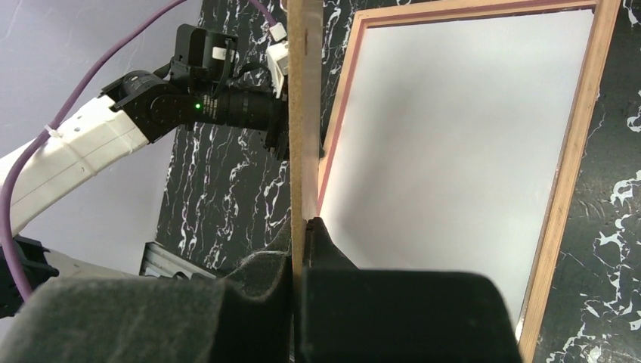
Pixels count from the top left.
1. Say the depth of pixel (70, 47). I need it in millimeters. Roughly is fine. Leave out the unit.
645
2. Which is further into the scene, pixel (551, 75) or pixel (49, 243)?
pixel (49, 243)
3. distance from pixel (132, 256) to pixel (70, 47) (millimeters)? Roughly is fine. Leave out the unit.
480
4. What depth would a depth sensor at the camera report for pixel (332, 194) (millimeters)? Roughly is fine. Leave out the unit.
539
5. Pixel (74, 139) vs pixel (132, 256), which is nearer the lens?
pixel (74, 139)
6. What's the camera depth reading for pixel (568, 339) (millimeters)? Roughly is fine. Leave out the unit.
347
